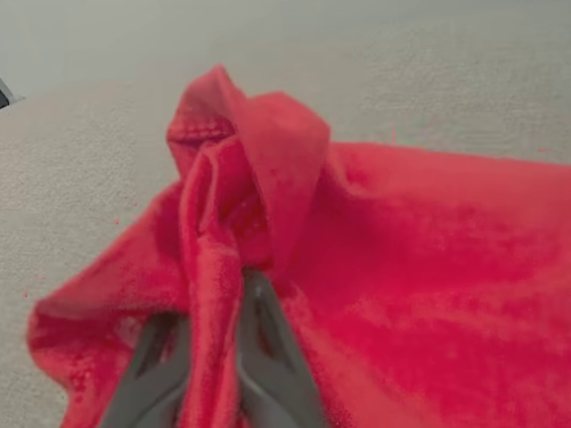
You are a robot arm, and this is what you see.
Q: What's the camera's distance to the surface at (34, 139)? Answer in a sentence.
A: By my estimate, the surface at (34, 139) is 41.4 centimetres from the camera.
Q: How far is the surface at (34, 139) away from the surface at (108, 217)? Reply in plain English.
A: Straight-line distance, the surface at (34, 139) to the surface at (108, 217): 18.4 centimetres.
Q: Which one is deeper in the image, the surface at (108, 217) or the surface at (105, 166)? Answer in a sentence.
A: Ranking the surface at (105, 166) and the surface at (108, 217) by depth, the farther comes out as the surface at (105, 166).
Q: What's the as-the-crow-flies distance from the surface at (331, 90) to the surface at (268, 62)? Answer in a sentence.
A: In the real scene, the surface at (331, 90) and the surface at (268, 62) are separated by 7.9 centimetres, point to point.
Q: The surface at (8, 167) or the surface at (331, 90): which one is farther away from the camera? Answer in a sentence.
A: Of the pair the surface at (8, 167) and the surface at (331, 90), the one farther out is the surface at (8, 167).
